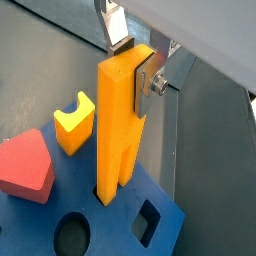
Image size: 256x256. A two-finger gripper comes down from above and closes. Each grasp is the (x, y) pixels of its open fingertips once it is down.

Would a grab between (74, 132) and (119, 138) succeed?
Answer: No

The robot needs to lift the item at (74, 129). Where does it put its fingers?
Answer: [[49, 125], [98, 131]]

